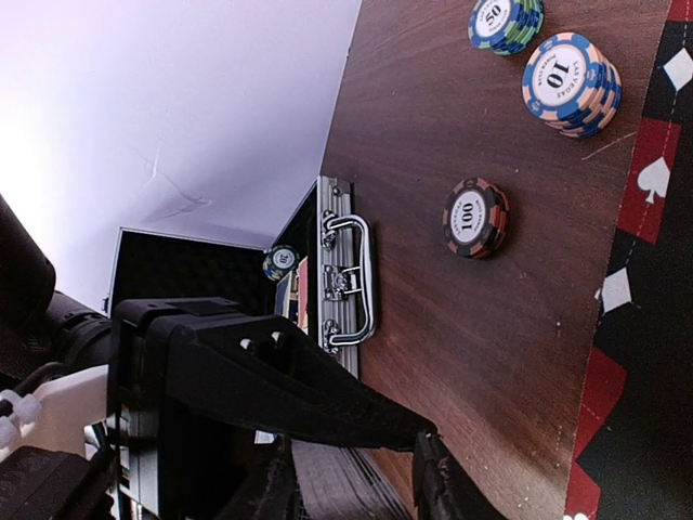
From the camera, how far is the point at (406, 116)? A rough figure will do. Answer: 26 centimeters.
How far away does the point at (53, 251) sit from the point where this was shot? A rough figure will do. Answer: 41 centimeters.
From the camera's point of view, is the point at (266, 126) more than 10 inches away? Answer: Yes.
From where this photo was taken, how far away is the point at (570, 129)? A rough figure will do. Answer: 12 centimeters.
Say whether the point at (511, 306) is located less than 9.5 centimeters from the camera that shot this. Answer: No.
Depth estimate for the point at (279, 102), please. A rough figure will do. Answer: 45 centimeters.
